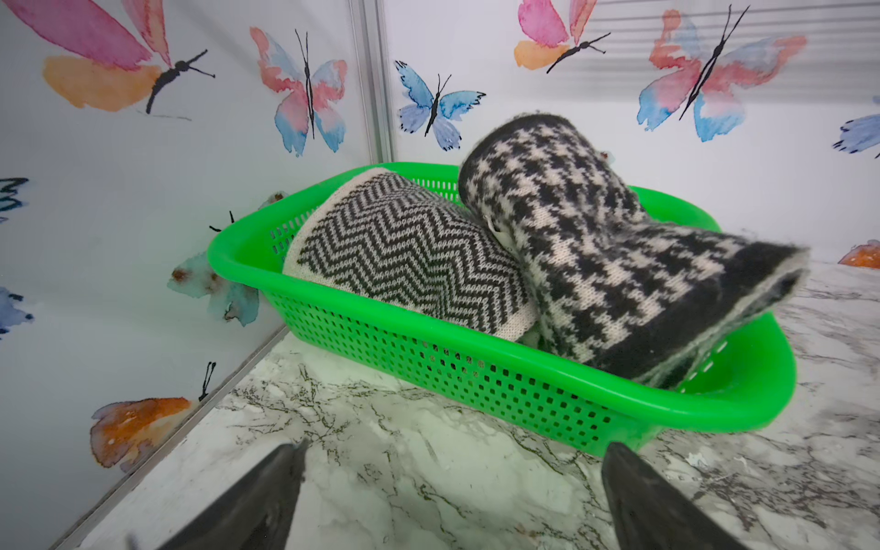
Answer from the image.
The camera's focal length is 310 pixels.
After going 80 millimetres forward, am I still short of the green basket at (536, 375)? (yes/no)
No.
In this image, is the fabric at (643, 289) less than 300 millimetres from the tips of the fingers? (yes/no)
Yes.
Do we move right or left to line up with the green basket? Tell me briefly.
Hmm, right.
